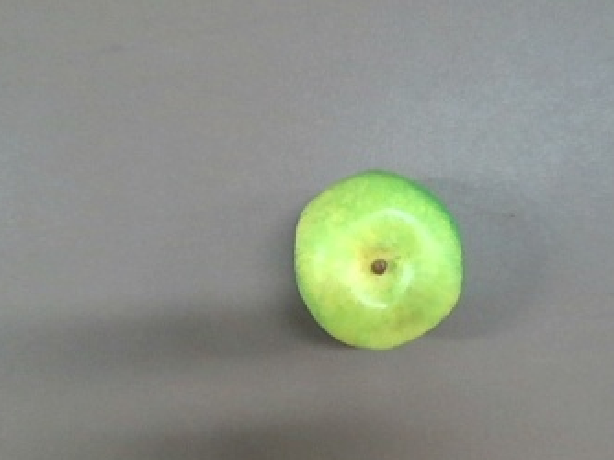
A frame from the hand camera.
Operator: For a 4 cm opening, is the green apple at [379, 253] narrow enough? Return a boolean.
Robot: false
